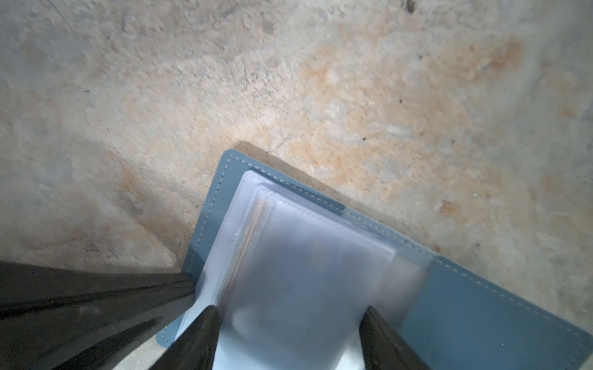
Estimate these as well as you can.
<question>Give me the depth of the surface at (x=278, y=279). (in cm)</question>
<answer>8.8 cm</answer>
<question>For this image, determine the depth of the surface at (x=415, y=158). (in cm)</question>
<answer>9.4 cm</answer>
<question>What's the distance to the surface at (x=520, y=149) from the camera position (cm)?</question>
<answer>9.1 cm</answer>
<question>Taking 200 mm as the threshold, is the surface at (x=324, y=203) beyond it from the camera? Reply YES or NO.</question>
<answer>NO</answer>
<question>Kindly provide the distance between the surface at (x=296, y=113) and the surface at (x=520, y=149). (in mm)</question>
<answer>99 mm</answer>
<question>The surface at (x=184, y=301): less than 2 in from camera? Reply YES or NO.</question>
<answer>NO</answer>
